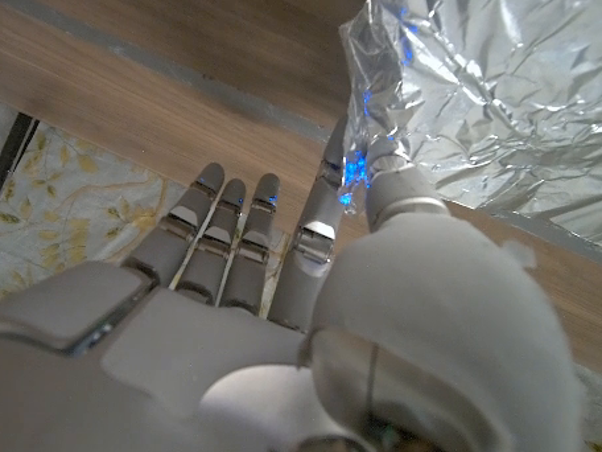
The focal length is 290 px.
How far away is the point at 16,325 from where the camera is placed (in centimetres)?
4.9

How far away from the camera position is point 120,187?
1.412ft

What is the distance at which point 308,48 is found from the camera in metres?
0.153

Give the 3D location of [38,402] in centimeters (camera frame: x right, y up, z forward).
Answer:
(-4.3, -2.7, 4.2)

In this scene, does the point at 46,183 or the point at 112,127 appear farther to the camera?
the point at 46,183

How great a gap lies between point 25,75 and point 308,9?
13.67 inches

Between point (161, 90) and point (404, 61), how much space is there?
192mm

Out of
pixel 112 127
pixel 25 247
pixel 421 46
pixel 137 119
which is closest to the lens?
pixel 421 46

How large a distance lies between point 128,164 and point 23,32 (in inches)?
9.11

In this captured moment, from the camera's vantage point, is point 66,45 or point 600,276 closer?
point 66,45

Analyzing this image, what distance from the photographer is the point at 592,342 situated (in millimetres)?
401

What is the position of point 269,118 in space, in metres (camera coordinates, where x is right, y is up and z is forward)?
(-0.024, 0.072, 0.215)

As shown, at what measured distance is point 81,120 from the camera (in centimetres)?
34.7

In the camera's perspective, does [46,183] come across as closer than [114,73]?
No

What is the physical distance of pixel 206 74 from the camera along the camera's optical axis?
195mm

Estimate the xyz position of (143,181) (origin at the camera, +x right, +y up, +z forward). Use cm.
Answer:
(-25.1, 6.5, 43.8)

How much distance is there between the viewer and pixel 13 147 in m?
0.417

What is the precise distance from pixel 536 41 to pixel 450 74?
0.087 ft

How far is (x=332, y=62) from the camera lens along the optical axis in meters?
0.157

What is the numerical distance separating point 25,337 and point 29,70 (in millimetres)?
364

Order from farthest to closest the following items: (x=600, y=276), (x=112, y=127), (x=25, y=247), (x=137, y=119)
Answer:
(x=25, y=247) → (x=112, y=127) → (x=137, y=119) → (x=600, y=276)

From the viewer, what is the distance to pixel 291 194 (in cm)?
32.3

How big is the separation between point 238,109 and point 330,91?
77 mm
